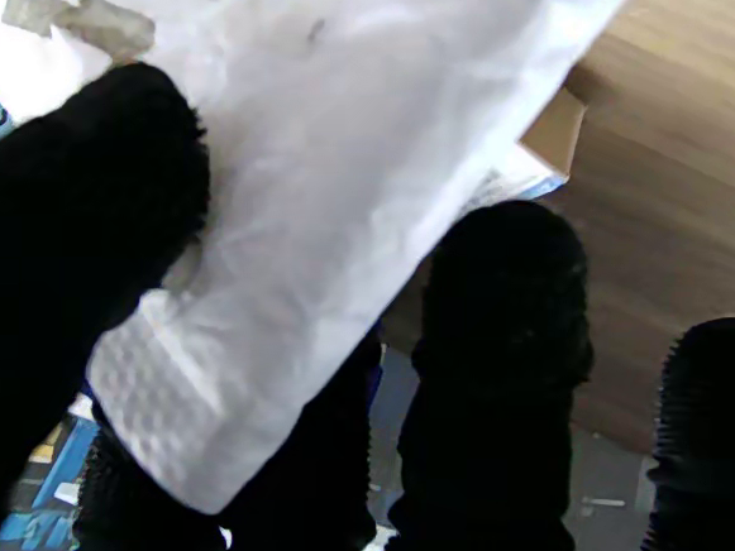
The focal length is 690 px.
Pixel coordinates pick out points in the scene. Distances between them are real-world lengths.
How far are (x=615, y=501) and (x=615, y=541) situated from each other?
0.035 metres

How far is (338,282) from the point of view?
0.292 feet

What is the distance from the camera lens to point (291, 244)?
9.0 centimetres

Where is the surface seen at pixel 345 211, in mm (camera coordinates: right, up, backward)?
(-3, 8, -88)

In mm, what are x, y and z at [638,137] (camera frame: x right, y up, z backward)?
(121, 62, -326)

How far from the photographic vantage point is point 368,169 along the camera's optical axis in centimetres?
8.8

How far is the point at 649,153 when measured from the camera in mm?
332

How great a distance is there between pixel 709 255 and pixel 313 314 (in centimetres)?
34.2

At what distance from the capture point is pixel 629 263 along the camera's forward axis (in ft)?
1.329

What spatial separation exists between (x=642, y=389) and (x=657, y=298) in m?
0.127

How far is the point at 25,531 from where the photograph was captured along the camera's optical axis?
0.495 meters

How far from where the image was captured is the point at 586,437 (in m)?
0.638

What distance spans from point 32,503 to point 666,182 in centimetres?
48.5

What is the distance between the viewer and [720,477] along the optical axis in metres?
0.110

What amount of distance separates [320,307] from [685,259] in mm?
347

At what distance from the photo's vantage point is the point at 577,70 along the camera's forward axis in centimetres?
30.6

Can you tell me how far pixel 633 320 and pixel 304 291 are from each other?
401 mm

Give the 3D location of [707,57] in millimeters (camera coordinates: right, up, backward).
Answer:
(130, 83, -282)
